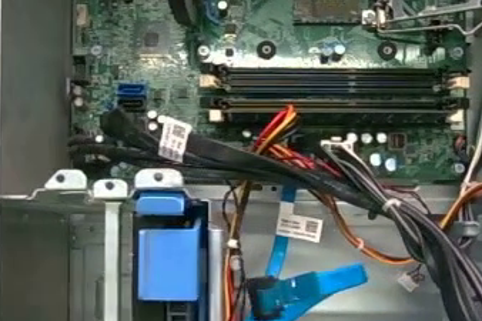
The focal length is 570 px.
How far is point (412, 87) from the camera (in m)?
0.342
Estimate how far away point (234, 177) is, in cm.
28.5
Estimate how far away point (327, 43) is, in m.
0.350
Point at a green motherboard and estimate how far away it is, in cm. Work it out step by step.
Pixel: (271, 27)
Edges: (74, 20), (462, 27)
Size in pixels = √((462 − 74)² + (27 − 20)²) = 388 px
Real size ≈ 23.3 cm
Distance = focal length × real size ÷ size in pixels = 570 × 23.3 ÷ 388 = 34.2 cm
